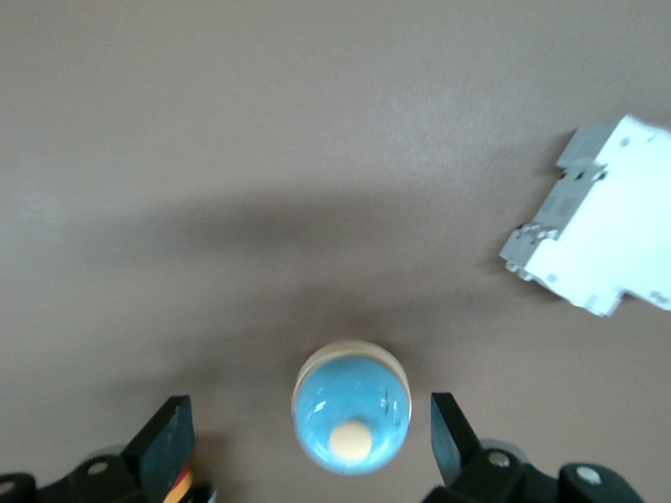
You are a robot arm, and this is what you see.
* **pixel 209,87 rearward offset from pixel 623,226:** 0.032 m
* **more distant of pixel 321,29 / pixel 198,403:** Pixel 198,403
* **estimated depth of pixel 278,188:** 0.207 m
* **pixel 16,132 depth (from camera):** 0.209 m
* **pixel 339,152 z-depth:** 0.202 m
